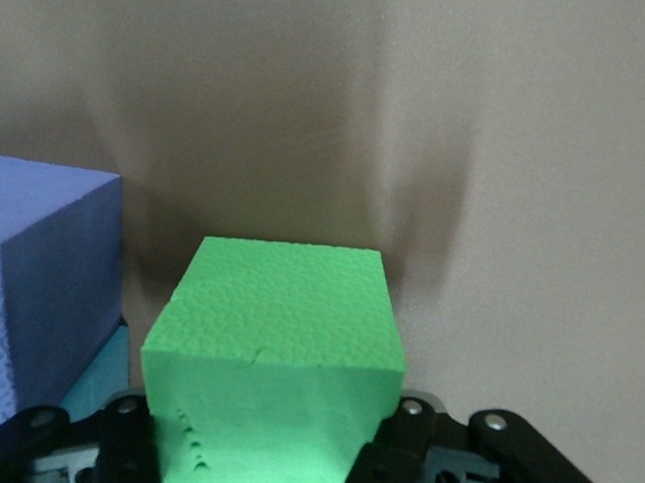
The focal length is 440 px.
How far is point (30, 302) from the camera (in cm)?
10.8
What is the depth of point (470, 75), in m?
0.134
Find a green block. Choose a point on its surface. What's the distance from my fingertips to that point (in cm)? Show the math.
Where the fingertips would meet: at (281, 381), depth: about 16.4 cm
Green block: at (277, 358), depth: about 9.8 cm
Ahead = object depth - fingertip depth = 9.8 - 16.4 = -6.6 cm
Right of the fingertips: about 0.3 cm
Down from the fingertips: about -3.0 cm
Total distance = sqrt(ahead^2 + right^2 + down^2) = sqrt((-6.6)^2 + 0.3^2 + (-3.0)^2) = 7.3 cm
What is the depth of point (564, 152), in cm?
14.0
